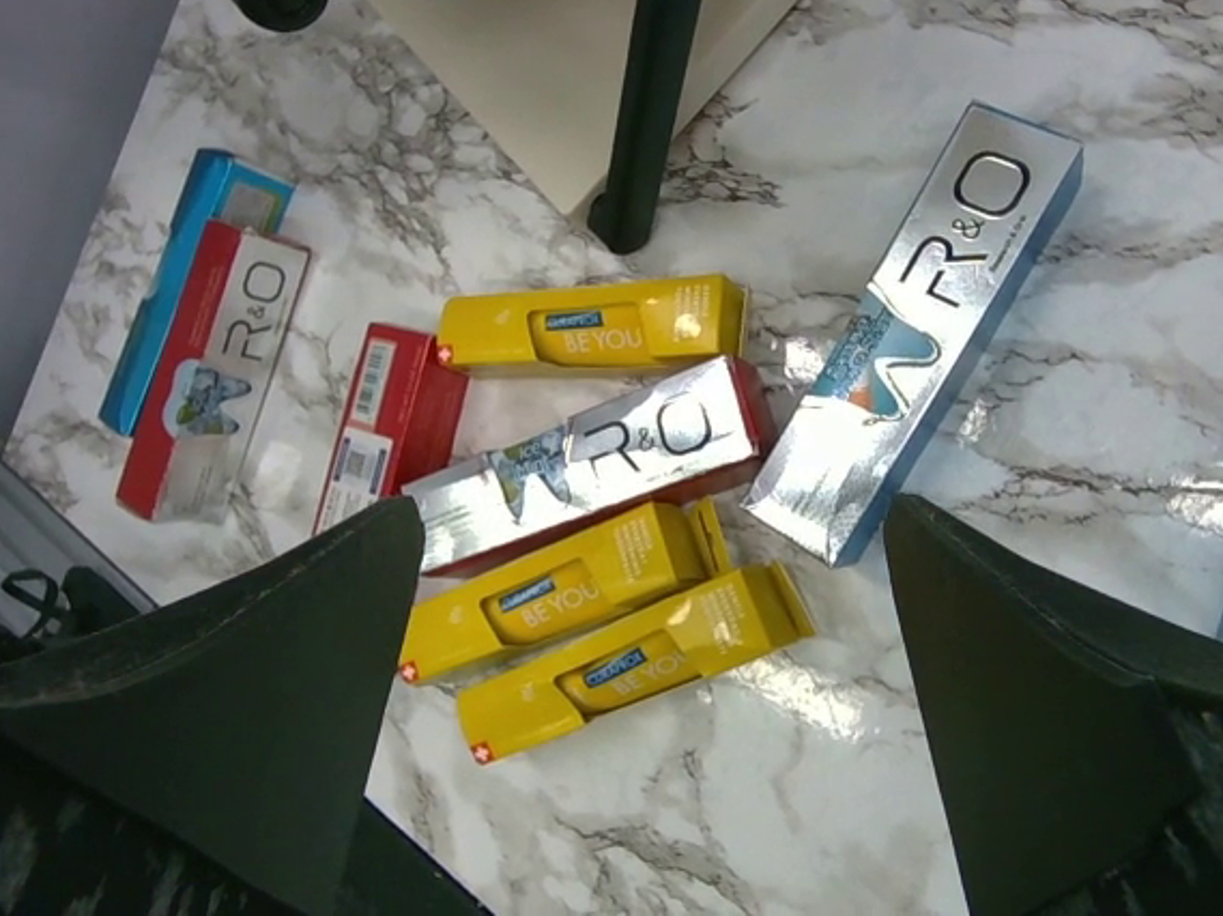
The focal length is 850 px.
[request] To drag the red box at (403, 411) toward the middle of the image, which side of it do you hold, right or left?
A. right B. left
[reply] A. right
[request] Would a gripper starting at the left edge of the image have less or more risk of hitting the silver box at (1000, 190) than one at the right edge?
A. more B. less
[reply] B. less
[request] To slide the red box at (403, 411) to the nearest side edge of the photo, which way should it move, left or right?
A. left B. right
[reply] A. left
